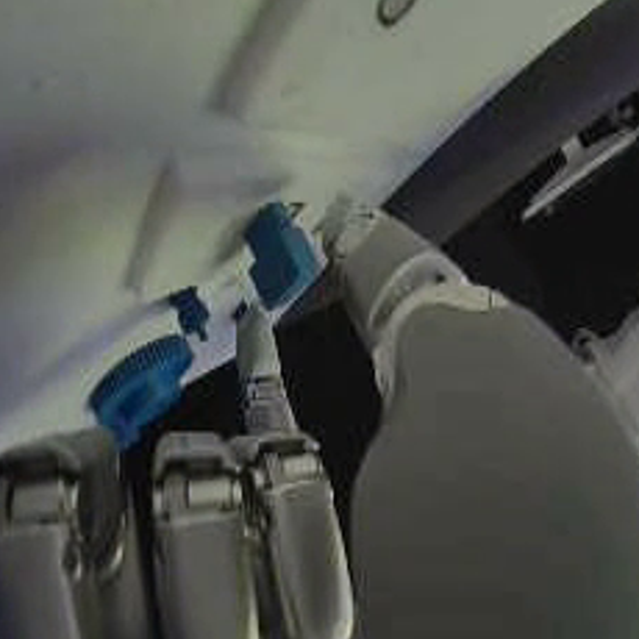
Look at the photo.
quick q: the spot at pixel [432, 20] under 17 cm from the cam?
Yes
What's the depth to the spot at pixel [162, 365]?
About 18.4 cm
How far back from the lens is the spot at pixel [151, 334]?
About 17.5 cm
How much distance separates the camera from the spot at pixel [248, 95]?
About 8.6 cm
